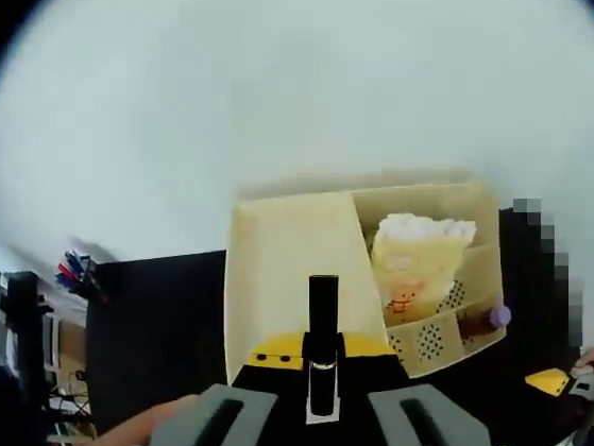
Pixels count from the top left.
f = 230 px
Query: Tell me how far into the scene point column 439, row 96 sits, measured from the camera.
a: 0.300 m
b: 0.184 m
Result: b
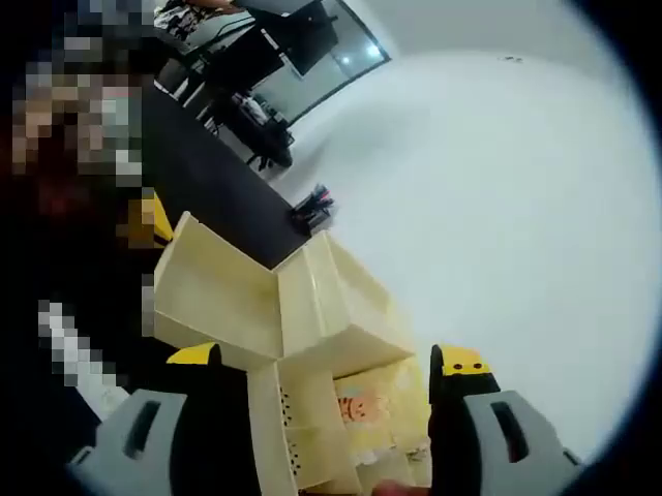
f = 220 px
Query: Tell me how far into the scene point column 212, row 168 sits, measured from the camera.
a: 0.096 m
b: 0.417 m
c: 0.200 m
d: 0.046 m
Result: b
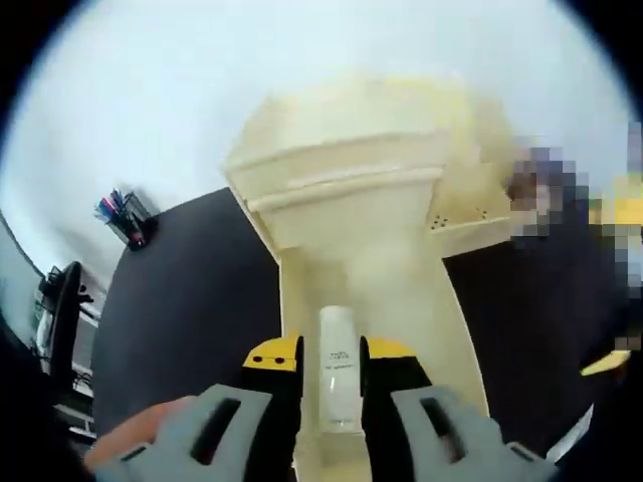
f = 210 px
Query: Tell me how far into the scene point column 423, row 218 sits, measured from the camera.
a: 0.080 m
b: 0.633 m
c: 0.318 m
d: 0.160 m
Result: d
